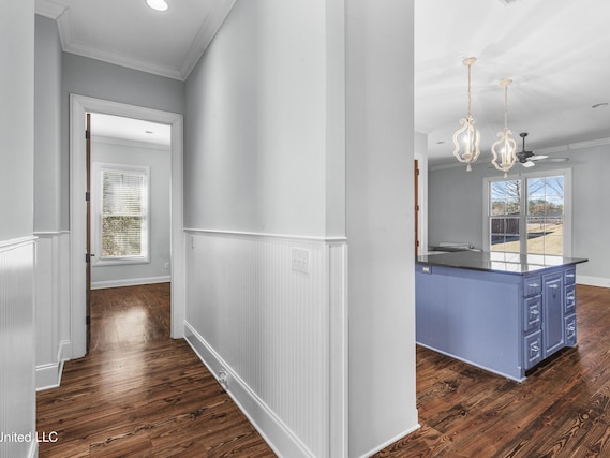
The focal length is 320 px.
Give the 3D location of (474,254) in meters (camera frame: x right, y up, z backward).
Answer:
(1.87, -0.28, -3.55)

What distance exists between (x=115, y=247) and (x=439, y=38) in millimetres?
5976

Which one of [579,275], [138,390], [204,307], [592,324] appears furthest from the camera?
[579,275]

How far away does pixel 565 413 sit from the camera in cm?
201

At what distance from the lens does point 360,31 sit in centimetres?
150

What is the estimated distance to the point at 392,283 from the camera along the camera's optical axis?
1.65 metres

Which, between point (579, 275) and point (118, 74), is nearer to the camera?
point (118, 74)

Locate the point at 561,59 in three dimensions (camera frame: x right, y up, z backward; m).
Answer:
(2.44, 1.61, -3.05)

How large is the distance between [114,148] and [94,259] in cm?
204

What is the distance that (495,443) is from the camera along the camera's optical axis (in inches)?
68.0

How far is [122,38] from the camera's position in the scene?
275 cm

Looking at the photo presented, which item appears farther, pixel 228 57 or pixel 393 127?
pixel 228 57

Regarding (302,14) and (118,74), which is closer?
(302,14)

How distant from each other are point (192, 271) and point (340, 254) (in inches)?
84.8

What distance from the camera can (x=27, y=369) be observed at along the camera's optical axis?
1372 mm

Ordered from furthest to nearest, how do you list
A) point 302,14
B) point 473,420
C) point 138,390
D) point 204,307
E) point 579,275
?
point 579,275 → point 204,307 → point 138,390 → point 473,420 → point 302,14

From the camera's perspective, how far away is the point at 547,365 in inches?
106

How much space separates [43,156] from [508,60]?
13.5ft

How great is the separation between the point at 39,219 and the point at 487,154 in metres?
7.96

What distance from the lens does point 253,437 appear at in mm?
1796

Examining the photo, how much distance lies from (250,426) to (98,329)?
2.63m

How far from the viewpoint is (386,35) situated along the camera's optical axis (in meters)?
1.61

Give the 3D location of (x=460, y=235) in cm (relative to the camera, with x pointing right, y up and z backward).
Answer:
(405, -17, -837)
